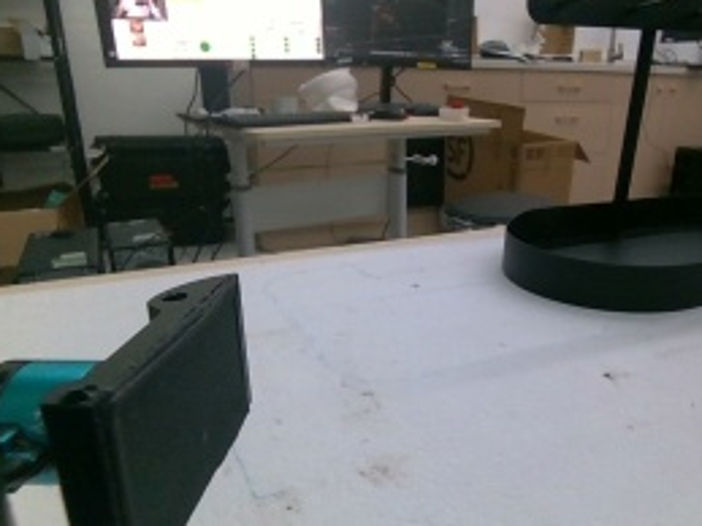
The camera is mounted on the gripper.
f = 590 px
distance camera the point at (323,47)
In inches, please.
about 61.7 inches
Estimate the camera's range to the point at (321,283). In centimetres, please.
about 48.4 centimetres
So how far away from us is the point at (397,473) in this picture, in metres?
about 0.229 metres
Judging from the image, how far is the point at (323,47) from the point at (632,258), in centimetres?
about 124.4 centimetres
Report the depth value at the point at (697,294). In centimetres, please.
about 37.8 centimetres
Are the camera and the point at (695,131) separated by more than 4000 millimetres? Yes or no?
no
